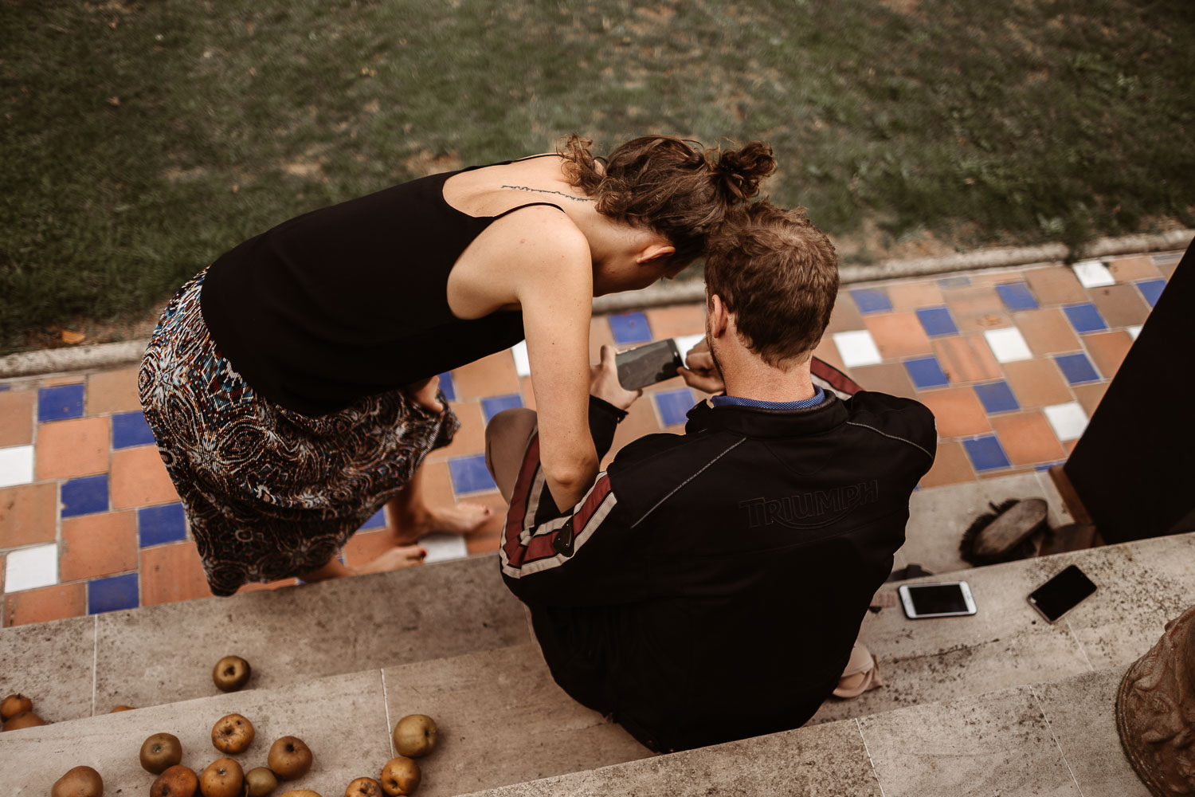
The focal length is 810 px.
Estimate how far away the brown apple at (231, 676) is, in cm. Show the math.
Edges: (212, 673), (250, 673)
Actual span parallel to the image plane ≈ 12.5 cm
Apparent span = 250 - 212 = 38 px
Distance = focal length * actual span / apparent span = 810 * 12.5 / 38 = 266.4 cm
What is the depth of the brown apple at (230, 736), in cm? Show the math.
Edges: (211, 733), (254, 733)
Actual span parallel to the image plane ≈ 12.4 cm
Apparent span = 254 - 211 = 43 px
Distance = focal length * actual span / apparent span = 810 * 12.4 / 43 = 233.6 cm
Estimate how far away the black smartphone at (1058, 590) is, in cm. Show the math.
Edges: (1038, 610), (1086, 575)
Actual span parallel to the image plane ≈ 20.8 cm
Apparent span = sqrt((1086 - 1038)^2 + (610 - 575)^2) = 59 px
Distance = focal length * actual span / apparent span = 810 * 20.8 / 59 = 285.6 cm
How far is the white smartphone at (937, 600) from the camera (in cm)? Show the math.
Edges: (901, 602), (973, 598)
Actual span parallel to the image plane ≈ 25.6 cm
Apparent span = sqrt((973 - 901)^2 + (602 - 598)^2) = 72 px
Distance = focal length * actual span / apparent span = 810 * 25.6 / 72 = 288.0 cm
